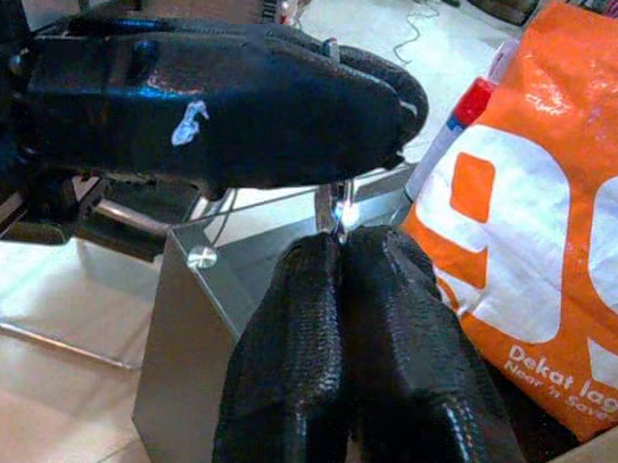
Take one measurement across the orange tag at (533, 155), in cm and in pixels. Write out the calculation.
Actual size: about 37.0 cm
Edges: (533, 23), (533, 397)
Size in the image = 397 - 23 = 374 px
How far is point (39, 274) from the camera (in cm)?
100.0
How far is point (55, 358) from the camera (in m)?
0.891
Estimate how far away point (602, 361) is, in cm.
39.4
